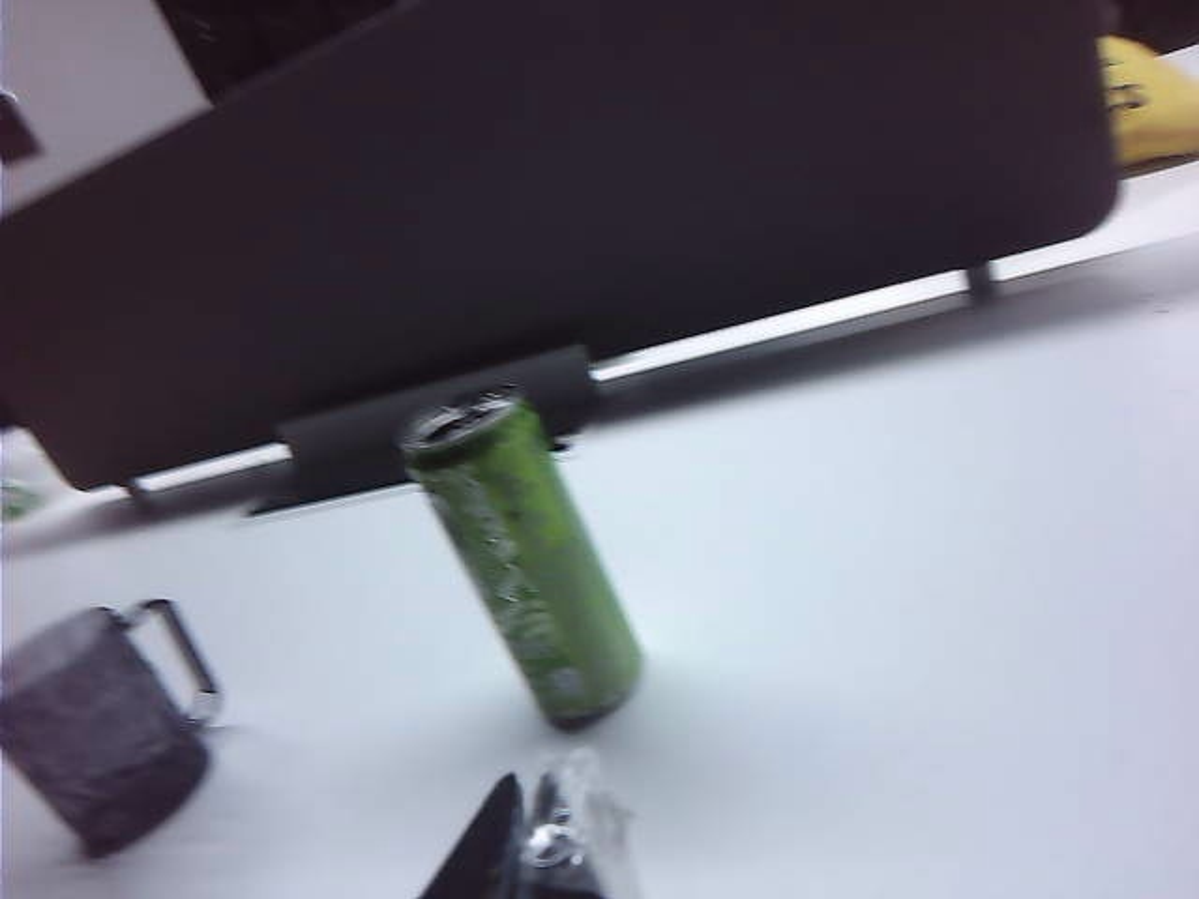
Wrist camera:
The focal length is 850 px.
Guess the length of the can. Use centimeters.

15.1cm

Is the can or is the cup the farther one from the camera?

the cup

Check whether the width of the can is under 9.2cm. Yes or no?

yes

